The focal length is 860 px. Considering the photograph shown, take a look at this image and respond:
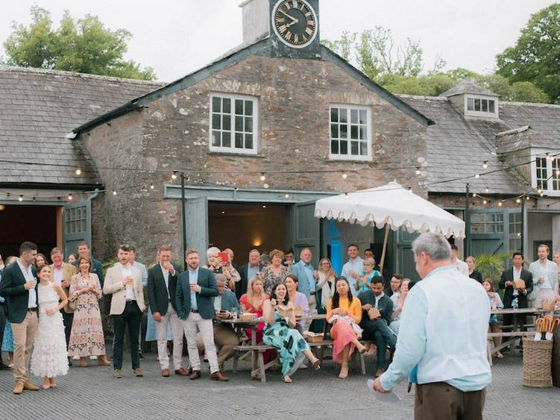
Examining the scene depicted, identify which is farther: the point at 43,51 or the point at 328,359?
the point at 43,51

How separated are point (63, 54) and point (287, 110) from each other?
21651mm

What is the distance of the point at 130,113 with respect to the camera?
16.8 meters

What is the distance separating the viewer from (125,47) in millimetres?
38246

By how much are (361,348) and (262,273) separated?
2144 millimetres

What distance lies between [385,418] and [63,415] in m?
3.20

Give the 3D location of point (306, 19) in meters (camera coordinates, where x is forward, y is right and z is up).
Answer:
(18.27, 0.57, 4.07)

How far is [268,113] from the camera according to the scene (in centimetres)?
1767

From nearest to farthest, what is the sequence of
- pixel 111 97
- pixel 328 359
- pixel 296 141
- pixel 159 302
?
1. pixel 159 302
2. pixel 328 359
3. pixel 296 141
4. pixel 111 97

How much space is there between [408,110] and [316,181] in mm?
2805

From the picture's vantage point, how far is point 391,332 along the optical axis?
12197 millimetres

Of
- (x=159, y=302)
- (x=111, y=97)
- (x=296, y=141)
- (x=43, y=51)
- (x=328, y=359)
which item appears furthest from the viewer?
(x=43, y=51)

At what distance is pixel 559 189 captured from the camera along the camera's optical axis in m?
23.8

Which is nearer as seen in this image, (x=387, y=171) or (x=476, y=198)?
(x=387, y=171)

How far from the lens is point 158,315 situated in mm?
11213

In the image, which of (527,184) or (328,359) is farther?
(527,184)

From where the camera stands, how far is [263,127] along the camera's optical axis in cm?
1761

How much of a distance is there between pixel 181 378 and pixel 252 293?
1622 millimetres

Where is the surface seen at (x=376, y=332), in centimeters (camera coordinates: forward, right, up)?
(1205, 135, -171)

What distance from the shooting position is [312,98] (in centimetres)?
1818

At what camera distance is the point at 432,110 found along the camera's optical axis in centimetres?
2550

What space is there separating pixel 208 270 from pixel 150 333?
282cm

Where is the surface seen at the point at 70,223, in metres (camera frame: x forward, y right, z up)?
(18.01, -4.41, -0.28)
